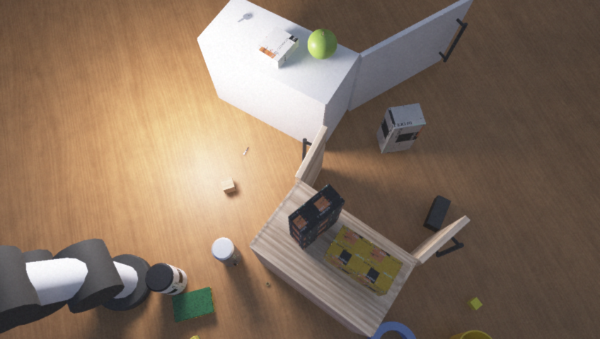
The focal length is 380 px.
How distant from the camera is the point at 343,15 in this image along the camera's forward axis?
130.8 cm

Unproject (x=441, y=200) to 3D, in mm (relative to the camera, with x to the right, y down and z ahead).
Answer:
(388, 84, 1026)

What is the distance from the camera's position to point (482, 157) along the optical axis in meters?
1.114

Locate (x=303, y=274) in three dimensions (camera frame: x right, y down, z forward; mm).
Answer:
(8, 207, 739)

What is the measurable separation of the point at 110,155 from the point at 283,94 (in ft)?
1.864

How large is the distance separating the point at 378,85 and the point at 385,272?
0.630 m

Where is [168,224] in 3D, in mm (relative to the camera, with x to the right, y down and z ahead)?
(-365, 152, 1037)

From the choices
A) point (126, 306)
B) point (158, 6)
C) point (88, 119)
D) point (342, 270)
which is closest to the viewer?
point (342, 270)

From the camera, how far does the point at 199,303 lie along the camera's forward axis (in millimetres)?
938

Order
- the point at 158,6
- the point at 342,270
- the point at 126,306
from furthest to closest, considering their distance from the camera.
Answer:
the point at 158,6
the point at 126,306
the point at 342,270

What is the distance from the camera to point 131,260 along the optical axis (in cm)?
96.6

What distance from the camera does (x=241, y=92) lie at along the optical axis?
1.059 m

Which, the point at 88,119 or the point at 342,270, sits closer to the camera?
the point at 342,270

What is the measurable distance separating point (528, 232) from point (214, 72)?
97.3 cm

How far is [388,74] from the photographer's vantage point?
43.10 inches

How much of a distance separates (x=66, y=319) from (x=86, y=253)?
1.015ft

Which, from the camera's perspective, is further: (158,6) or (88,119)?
(158,6)

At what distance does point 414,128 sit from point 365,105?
0.230m

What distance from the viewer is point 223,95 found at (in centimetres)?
115.3

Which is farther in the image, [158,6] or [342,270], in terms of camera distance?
[158,6]

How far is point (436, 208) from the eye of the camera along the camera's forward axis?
1017 millimetres

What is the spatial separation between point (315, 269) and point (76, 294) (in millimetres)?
471

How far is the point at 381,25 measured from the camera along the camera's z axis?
1293 millimetres
